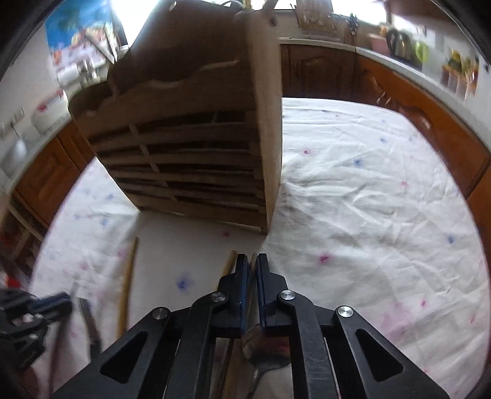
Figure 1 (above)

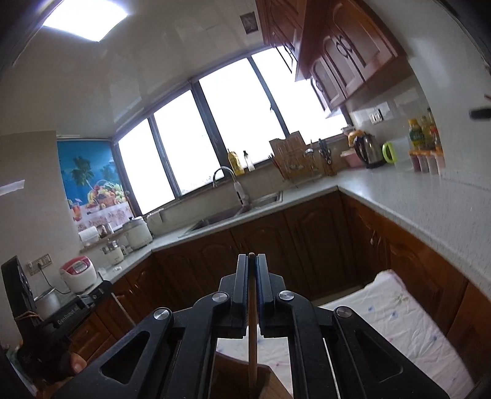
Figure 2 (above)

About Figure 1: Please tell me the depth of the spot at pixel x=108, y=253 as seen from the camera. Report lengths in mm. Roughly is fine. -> It's about 133 millimeters away.
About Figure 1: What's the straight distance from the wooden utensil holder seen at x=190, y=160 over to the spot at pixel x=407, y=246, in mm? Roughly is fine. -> Roughly 161 millimeters.
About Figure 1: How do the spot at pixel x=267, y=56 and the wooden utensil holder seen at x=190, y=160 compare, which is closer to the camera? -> Pretty sure it's the spot at pixel x=267, y=56.
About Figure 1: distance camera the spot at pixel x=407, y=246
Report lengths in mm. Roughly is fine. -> Roughly 105 millimeters from the viewpoint.
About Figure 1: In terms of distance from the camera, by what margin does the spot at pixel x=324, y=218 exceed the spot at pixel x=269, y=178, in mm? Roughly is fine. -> Depth difference is 26 millimeters.
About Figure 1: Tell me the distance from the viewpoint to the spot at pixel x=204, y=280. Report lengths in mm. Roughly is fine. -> Approximately 115 millimeters.
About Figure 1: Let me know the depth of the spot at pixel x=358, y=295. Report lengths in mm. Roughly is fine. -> Around 95 millimeters.
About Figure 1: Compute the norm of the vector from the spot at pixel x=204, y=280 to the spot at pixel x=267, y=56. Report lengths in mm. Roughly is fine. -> Somewhere around 130 millimeters.
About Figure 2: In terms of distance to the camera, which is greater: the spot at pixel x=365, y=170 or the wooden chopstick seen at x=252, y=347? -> The spot at pixel x=365, y=170, it's more distant.
